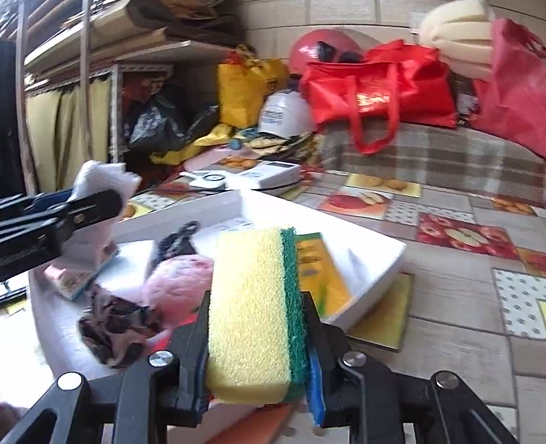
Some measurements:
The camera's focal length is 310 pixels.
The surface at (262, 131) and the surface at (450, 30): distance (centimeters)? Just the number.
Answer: 66.8
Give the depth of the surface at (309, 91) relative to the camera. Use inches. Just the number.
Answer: 31.8
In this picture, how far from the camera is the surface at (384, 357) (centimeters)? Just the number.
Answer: 21.0
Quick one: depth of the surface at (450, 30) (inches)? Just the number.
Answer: 23.9
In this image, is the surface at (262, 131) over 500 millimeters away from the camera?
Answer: yes
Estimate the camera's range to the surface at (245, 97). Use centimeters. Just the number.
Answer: 96.9
